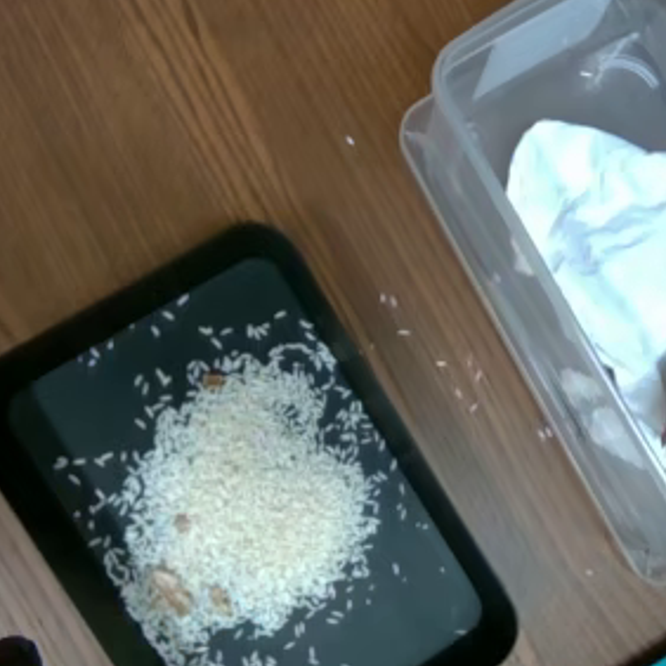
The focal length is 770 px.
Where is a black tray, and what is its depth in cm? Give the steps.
Location: (50, 400)
Endpoints: (85, 620), (398, 418)
Size in the image = sqrt((398 - 85)^2 + (620 - 418)^2) = 373 px
Real size: about 20.1 cm
Depth = focal length * real size / size in the image = 770 * 20.1 / 373 = 41.5 cm
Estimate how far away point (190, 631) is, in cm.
41.8
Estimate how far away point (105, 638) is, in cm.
40.9
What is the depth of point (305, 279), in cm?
43.1
